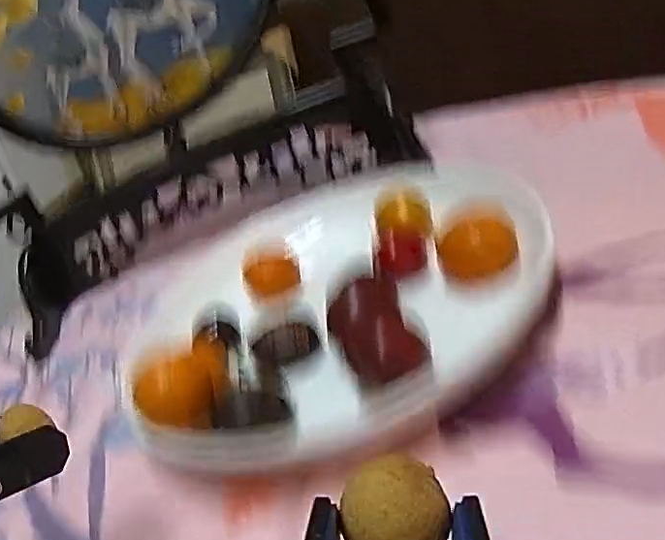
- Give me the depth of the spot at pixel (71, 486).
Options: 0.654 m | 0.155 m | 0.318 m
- 0.318 m
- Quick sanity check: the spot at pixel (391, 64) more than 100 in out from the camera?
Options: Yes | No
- No
